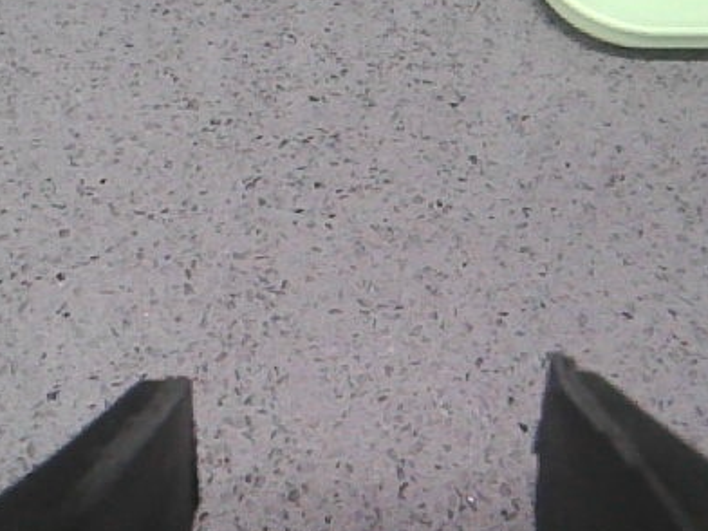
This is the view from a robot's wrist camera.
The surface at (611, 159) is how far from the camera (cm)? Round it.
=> About 27 centimetres.
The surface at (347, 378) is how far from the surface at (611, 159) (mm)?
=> Roughly 112 millimetres.
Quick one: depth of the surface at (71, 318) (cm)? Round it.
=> The camera is 23 centimetres from the surface at (71, 318).
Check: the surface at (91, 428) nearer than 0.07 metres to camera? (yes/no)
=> No
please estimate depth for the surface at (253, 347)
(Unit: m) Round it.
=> About 0.23 metres from the camera.
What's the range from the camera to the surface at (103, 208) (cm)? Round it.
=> 24 centimetres from the camera.
